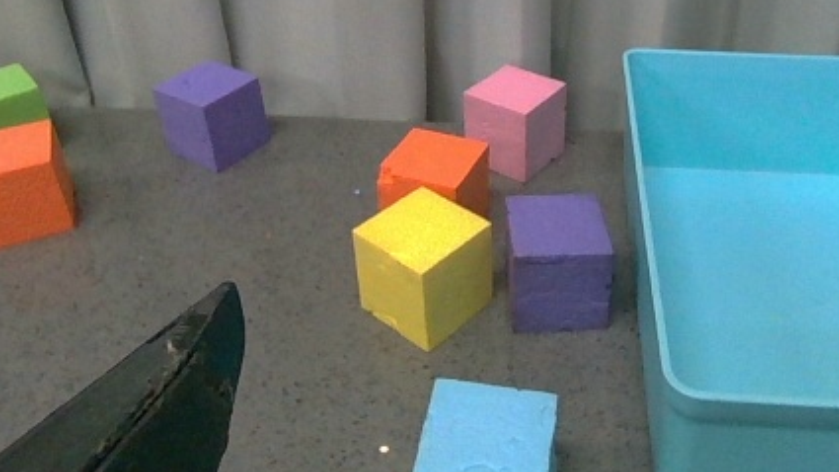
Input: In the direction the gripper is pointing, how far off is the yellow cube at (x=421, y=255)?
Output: 275 mm
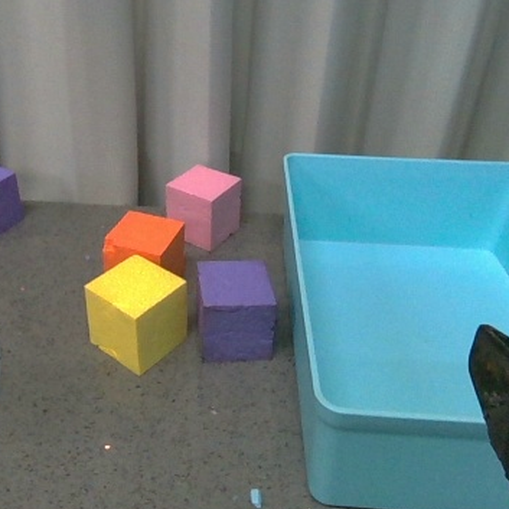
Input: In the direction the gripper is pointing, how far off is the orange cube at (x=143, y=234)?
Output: 369 mm
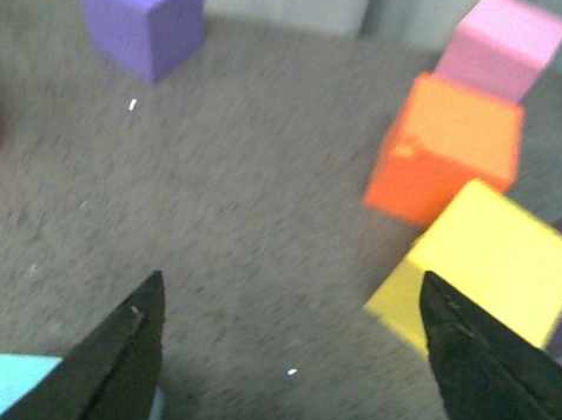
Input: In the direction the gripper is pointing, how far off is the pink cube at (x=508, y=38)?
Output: 246 mm
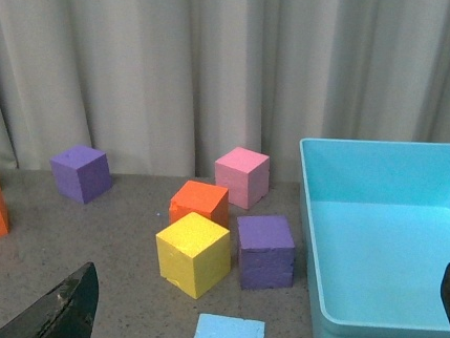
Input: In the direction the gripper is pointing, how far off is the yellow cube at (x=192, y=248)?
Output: 275 mm
